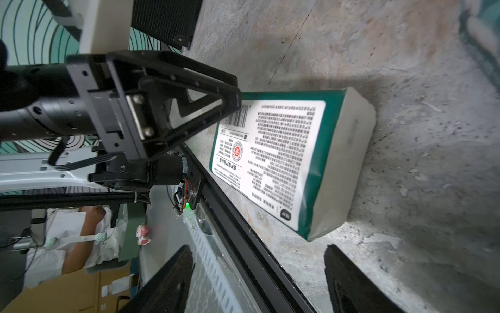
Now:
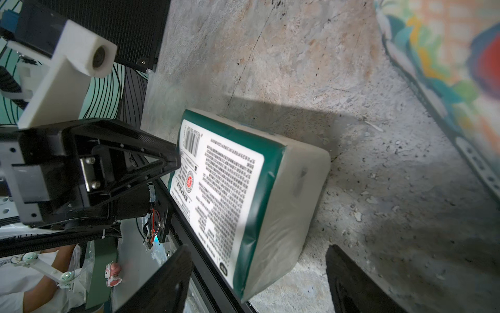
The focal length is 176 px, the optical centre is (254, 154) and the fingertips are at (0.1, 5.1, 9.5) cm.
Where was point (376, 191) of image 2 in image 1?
[426, 169]
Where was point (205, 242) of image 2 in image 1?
[260, 199]
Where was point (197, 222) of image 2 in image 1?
[250, 183]
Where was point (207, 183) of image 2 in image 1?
[261, 144]
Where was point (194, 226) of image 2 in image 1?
[246, 188]
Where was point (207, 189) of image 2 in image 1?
[261, 150]
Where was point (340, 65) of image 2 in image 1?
[400, 44]
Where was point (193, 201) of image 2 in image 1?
[244, 166]
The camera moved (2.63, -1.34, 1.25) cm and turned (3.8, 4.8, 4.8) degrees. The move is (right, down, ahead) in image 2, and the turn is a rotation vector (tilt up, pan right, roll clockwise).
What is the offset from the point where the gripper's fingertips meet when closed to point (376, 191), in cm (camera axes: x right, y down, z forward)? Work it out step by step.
In image 1: (426, 169)
Lens distortion: small
Corrected for the turn = (426, 169) rotated by (-3.8, -4.8, -4.8) degrees = (401, 166)
Parallax in x = 401 − 376 = 25 px
Pixels from centre = 401 − 254 = 147 px
Depth = (focal length × move right − pixels from centre × move ahead) ÷ parallax = (176 × 2.63 − 147 × 1.25) ÷ 25 = (462.88 − 183.75) ÷ 25 = 279.13 ÷ 25 = 11.2 cm
Right of the camera ≈ 7.7 cm
Down from the camera ≈ 2.2 cm
Offset = (right, down, depth) − fingertips = (7.7, 2.2, 11.2) − (0.1, 5.1, 9.5) = (7.6, -2.9, 1.7) cm
Between the fingers? no
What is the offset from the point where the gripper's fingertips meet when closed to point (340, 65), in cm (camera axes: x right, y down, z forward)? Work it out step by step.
In image 1: (400, 44)
Lens distortion: small
Corrected for the turn = (400, 44) rotated by (-3.8, -4.8, -4.8) degrees = (364, 55)
Parallax in x = 364 − 340 = 24 px
Pixels from centre = 364 − 254 = 110 px
Depth = (focal length × move right − pixels from centre × move ahead) ÷ parallax = (176 × 2.63 − 110 × 1.25) ÷ 24 = (462.88 − 137.5) ÷ 24 = 325.38 ÷ 24 = 13.6 cm
Right of the camera ≈ 6.6 cm
Down from the camera ≈ -6.4 cm
Offset = (right, down, depth) − fingertips = (6.6, -6.4, 13.6) − (0.1, 5.1, 9.5) = (6.5, -11.5, 4.1) cm
Between the fingers? no
